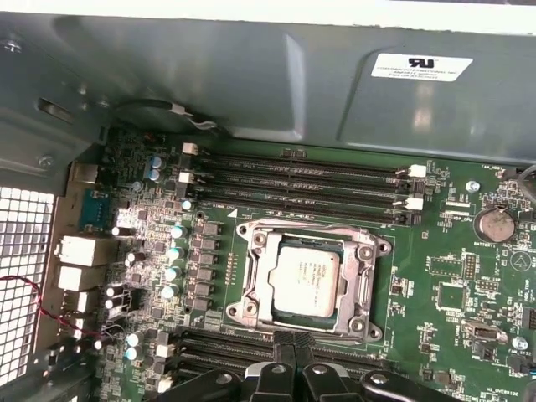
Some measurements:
### The chip @ (304, 278) — how wide is it in reality, in cm?
About 4.3 centimeters

### Give me the depth of the green board. I need it in cm.
About 21.1 centimeters

